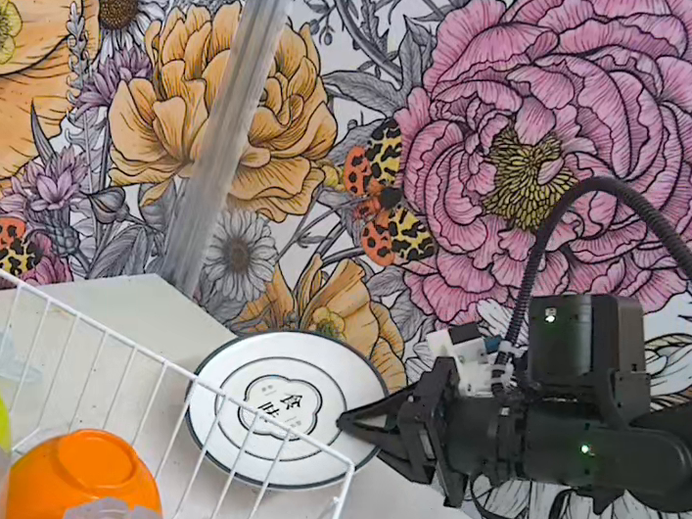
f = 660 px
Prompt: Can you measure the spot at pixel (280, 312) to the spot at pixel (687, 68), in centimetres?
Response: Roughly 49.6 cm.

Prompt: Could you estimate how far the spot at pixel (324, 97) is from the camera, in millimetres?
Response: Roughly 838 mm.

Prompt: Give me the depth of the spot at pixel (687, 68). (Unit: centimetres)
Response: Roughly 67.3 cm.

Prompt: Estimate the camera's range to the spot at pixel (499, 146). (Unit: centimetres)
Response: Roughly 74.8 cm.

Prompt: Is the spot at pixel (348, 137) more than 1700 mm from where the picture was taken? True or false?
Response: False.

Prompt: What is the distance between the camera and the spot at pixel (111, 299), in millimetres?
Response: Roughly 759 mm.

